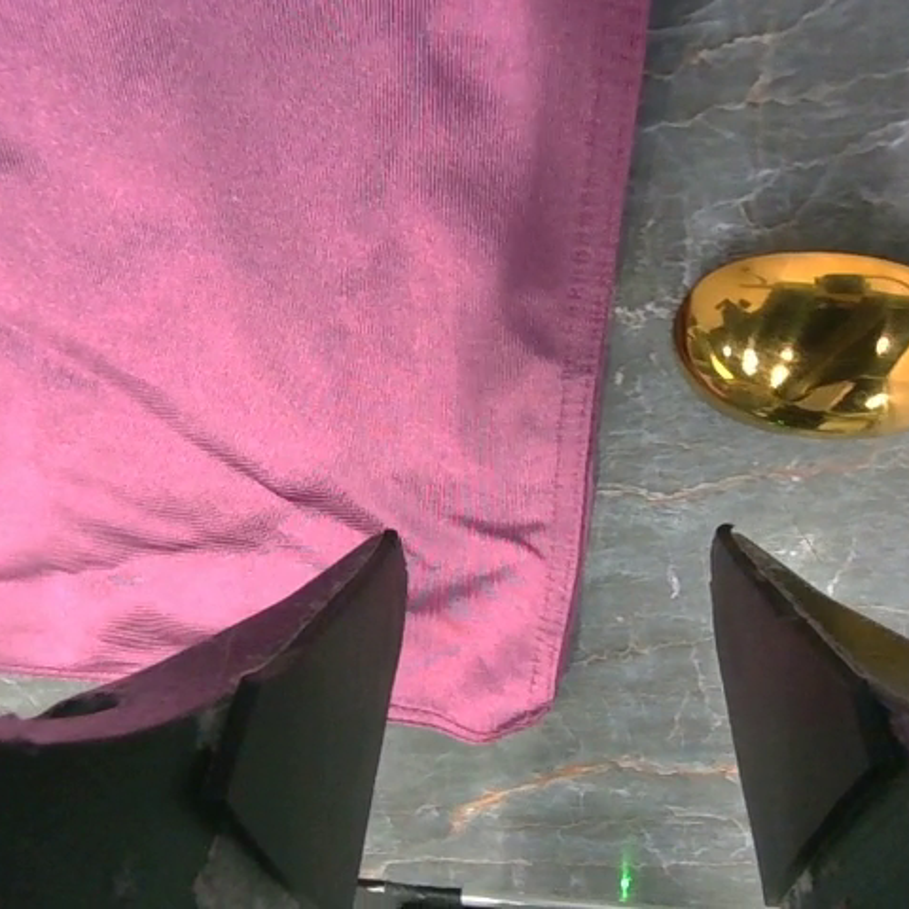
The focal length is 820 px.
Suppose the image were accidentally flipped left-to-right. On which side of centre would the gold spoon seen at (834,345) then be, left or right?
Left.
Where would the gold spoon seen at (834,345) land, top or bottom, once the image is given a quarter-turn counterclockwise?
Top.
